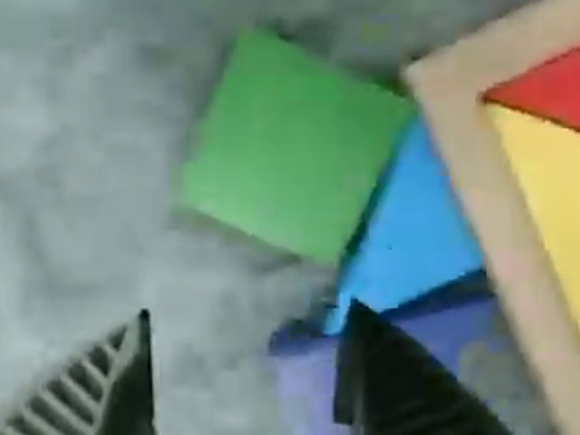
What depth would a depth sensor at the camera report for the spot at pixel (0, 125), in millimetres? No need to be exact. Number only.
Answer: 166
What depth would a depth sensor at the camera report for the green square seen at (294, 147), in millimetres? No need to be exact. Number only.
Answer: 159
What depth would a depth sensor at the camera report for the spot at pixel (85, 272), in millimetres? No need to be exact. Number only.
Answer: 174
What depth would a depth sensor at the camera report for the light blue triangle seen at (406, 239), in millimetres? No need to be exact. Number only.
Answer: 165
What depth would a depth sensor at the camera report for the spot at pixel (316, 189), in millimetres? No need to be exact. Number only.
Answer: 161
